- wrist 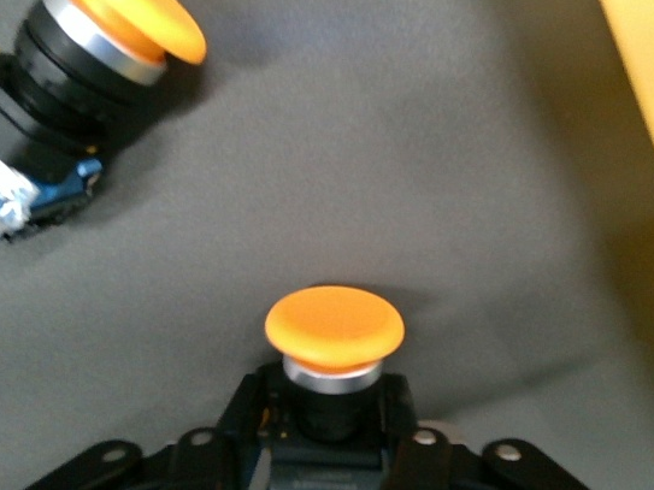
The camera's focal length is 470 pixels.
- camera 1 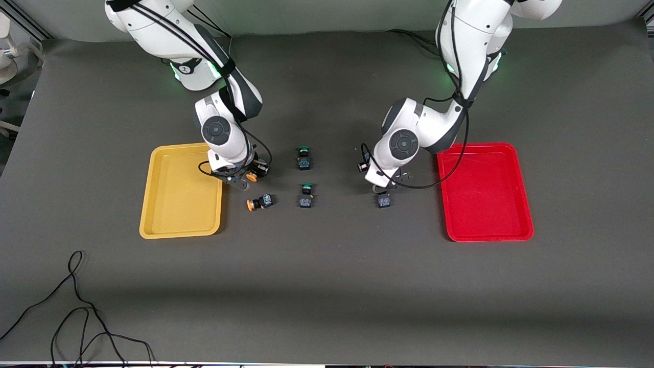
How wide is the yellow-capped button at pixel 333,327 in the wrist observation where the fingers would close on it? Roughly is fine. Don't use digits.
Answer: Forty millimetres.
